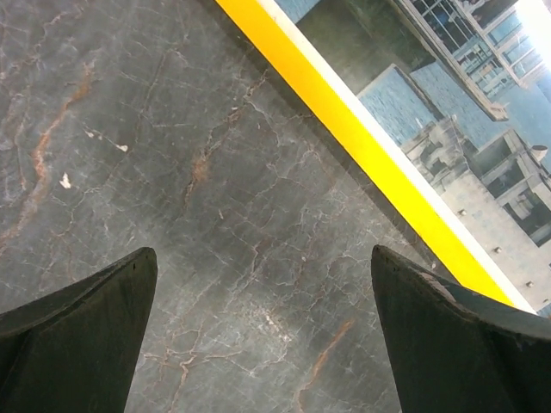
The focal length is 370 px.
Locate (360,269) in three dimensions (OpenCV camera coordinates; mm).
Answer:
(67, 50, 295)

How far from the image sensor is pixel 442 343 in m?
0.09

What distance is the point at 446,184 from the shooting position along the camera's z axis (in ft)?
0.92

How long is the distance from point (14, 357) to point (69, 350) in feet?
0.06

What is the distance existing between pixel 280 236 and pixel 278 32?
0.15 m

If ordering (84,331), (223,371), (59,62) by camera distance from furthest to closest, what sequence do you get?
(223,371) > (59,62) > (84,331)

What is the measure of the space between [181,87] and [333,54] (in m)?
0.11

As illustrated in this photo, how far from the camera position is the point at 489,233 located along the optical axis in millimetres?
286

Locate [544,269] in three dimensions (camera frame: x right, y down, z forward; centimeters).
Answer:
(20.7, 4.9, 28.9)

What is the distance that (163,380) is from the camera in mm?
283

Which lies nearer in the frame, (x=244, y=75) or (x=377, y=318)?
(x=244, y=75)

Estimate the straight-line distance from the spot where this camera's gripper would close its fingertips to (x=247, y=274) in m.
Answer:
0.14

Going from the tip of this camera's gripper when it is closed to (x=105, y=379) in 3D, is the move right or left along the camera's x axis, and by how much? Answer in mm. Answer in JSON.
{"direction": "left", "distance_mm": 41}

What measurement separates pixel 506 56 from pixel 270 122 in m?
0.17

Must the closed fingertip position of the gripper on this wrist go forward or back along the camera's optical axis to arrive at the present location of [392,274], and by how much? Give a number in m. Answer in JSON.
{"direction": "back", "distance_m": 0.026}

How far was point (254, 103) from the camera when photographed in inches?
10.78

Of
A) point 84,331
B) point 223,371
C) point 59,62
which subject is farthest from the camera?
point 223,371

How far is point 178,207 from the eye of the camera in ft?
0.90

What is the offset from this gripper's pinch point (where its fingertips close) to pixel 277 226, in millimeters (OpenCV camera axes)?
(7, -4, 135)

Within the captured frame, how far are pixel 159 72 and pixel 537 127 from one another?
0.27 metres

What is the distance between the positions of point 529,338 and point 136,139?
259 mm

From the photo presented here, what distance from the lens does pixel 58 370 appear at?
0.08 m

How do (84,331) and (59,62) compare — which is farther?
(59,62)

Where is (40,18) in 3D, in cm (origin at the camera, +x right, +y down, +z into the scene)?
(-16.2, -13.0, 25.1)

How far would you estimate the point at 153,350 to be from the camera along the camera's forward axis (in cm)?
28.0

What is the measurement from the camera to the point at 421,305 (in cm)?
10.1

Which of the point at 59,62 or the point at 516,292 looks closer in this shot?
the point at 59,62
